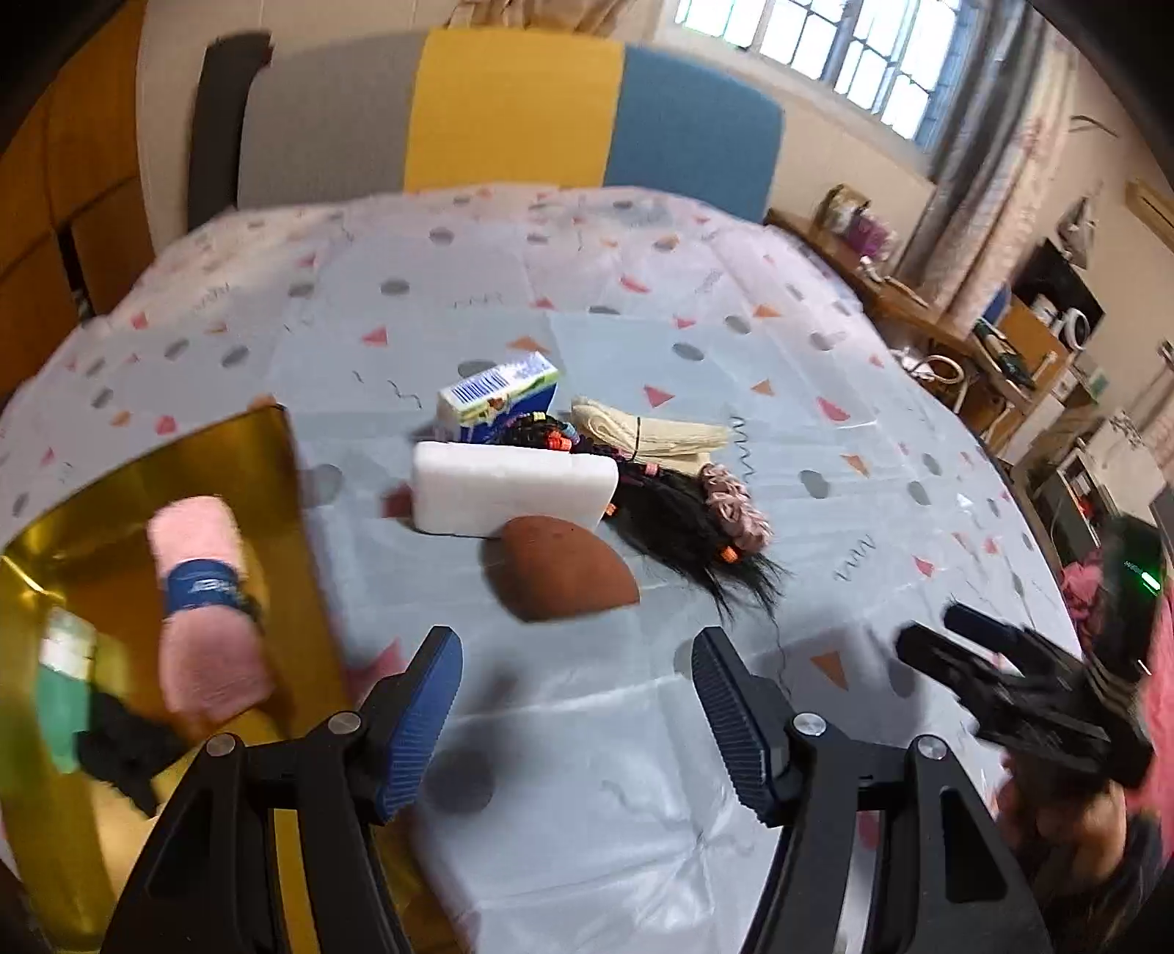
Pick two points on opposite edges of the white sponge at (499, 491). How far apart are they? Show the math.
Real size ≈ 9.4 cm
Edges: (413, 486), (609, 499)
Size in pixels = sqrt((609 - 413)^2 + (499 - 486)^2) = 196 px
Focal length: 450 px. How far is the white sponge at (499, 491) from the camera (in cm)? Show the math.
Distance = focal length * real size / size in pixels = 450 * 9.4 / 196 = 21.6 cm
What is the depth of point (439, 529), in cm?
22.8
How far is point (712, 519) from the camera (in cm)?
23.5
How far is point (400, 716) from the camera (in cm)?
7.7
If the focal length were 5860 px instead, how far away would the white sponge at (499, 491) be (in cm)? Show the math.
Distance = focal length * real size / size in pixels = 5860 * 9.4 / 196 = 281.0 cm
